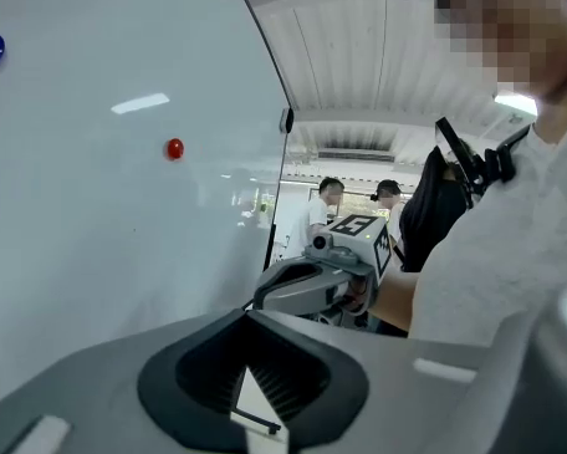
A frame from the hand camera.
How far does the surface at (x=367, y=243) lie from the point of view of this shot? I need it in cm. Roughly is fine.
21cm.
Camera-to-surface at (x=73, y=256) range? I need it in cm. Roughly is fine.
12cm.
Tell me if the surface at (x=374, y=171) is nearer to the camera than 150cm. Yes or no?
No.
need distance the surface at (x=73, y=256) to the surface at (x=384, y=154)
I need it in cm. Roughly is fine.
380cm.
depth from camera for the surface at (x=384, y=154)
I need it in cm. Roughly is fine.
308cm.
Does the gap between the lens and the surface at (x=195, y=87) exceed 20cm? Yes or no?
Yes.
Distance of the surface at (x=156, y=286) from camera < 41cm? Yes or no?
Yes.
